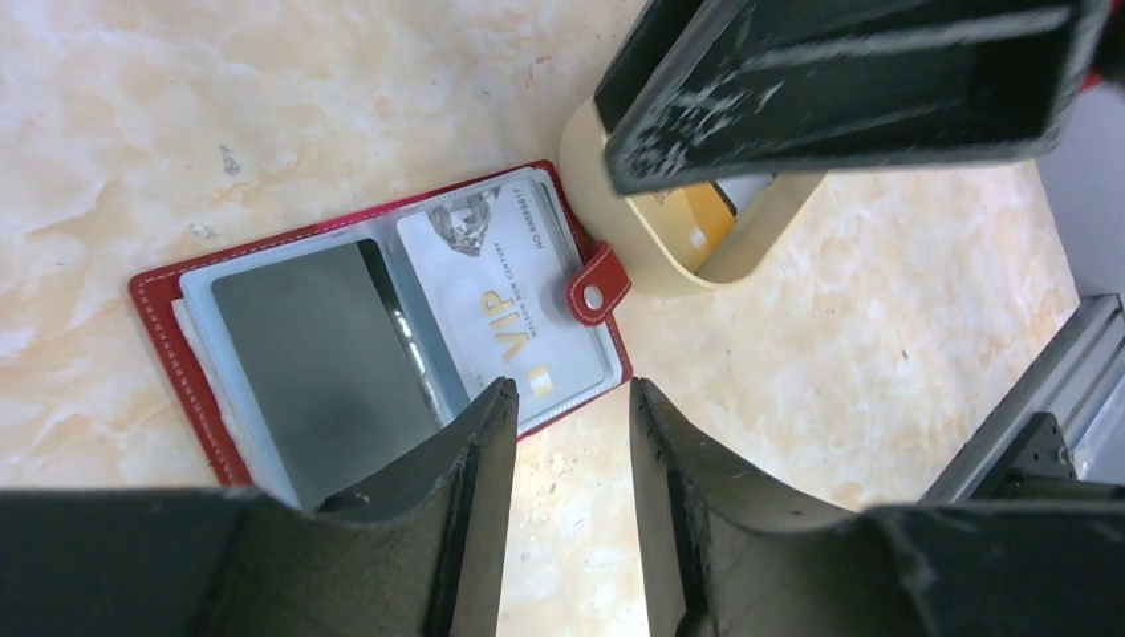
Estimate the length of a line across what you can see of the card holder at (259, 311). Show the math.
Real span ≈ 15.9 cm
Opposite edges: (181, 402), (622, 276)
Apparent span = √((622 − 181)² + (402 − 276)²) = 459 px
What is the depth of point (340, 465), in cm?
18.8
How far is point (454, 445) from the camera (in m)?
0.098
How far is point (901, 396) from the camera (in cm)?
36.8
